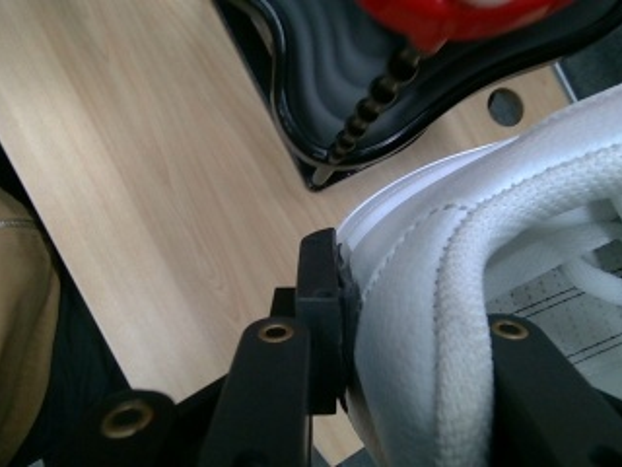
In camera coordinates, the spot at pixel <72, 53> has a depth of 44 centimeters.
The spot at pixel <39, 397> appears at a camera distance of 46 centimeters.
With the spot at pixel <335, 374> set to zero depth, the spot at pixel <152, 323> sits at 34 centimeters.
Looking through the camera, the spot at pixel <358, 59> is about 36 centimeters away.
